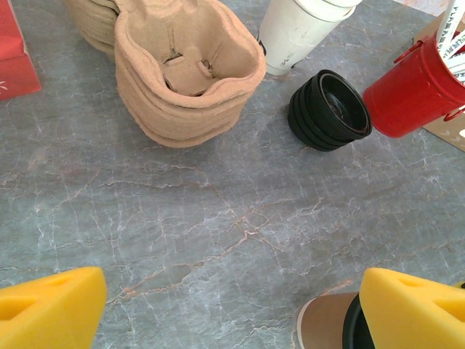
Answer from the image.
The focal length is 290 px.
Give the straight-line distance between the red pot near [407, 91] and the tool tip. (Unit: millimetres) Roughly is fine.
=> 377
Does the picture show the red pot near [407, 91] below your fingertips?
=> no
